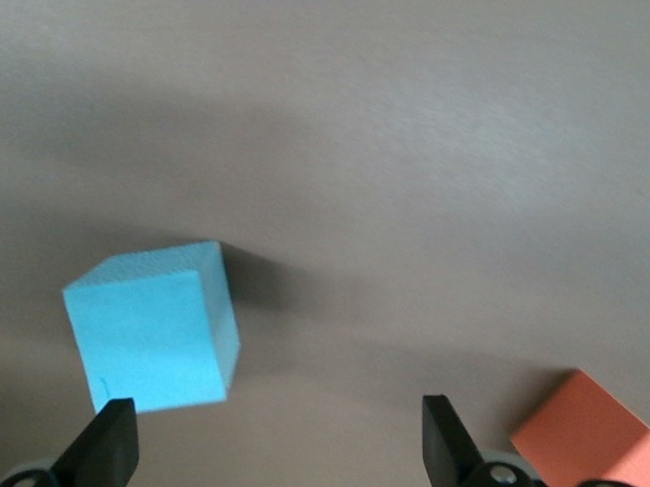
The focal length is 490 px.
### If a laser dot intended for the orange block seen at (581, 437) fell on the sky-blue block seen at (152, 315), would the dot be off to the left or right of where it should be?
left

### Suppose the robot picks up the orange block seen at (581, 437), then the sky-blue block seen at (152, 315). Which way does its hand move between the picks, left or right?
left

